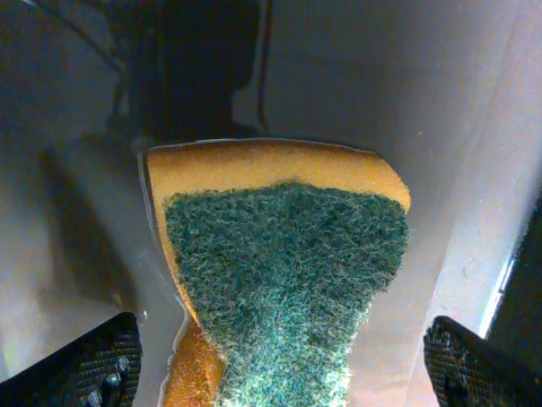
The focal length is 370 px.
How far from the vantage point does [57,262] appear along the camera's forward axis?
92 millimetres

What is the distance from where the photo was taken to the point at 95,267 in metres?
0.094

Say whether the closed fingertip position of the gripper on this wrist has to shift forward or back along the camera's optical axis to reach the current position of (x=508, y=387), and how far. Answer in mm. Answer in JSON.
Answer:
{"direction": "back", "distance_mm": 34}

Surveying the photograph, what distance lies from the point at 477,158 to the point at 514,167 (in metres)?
0.015

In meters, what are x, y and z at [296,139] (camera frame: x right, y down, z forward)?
(0.006, -0.016, 0.093)

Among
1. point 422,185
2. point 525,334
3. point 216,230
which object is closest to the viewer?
point 216,230

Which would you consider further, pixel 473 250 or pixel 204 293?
pixel 473 250

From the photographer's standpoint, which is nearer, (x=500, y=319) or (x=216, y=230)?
(x=216, y=230)

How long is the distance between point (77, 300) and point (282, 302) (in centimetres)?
5.5

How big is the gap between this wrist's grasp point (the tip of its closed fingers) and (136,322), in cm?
3.8

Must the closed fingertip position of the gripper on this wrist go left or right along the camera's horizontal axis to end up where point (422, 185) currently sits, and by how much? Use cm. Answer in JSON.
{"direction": "right", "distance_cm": 4.2}

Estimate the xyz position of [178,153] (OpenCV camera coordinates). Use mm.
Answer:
(-20, -11, 80)

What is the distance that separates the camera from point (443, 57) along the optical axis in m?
0.092

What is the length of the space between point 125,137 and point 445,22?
8.2cm

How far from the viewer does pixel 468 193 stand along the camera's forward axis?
11.2 centimetres

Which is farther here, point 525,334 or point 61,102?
point 525,334

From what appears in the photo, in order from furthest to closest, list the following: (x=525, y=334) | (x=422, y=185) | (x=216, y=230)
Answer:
(x=525, y=334), (x=422, y=185), (x=216, y=230)

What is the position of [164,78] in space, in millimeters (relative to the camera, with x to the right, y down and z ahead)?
(-23, -27, 80)

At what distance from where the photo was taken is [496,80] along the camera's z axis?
9.8 centimetres

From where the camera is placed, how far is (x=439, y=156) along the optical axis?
0.104 m

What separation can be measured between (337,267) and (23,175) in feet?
0.237

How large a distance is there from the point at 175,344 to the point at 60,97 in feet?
0.238

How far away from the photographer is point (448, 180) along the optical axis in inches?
4.24

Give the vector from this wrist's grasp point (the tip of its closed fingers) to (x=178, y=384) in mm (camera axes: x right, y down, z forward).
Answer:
(-28, 16, 5)

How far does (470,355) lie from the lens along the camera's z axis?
0.073 meters

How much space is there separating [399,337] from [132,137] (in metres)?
0.111

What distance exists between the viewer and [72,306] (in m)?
0.097
